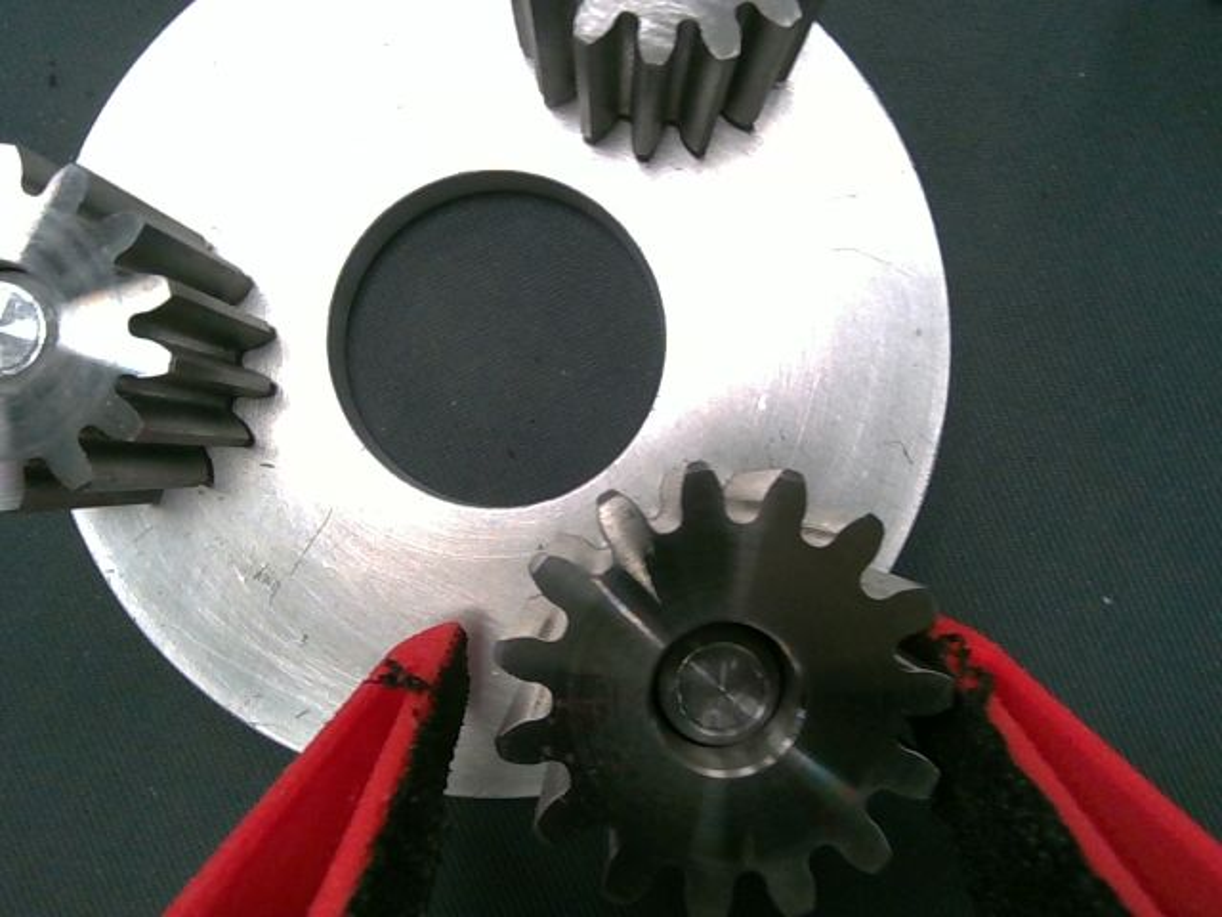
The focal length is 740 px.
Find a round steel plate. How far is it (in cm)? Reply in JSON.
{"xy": [273, 123], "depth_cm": 11.1}
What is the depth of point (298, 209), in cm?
11.1
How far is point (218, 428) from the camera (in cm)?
10.2
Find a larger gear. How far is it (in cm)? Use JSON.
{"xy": [722, 688], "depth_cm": 7.9}
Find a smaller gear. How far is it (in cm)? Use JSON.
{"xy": [125, 329], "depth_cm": 8.4}
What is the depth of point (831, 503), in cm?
11.2
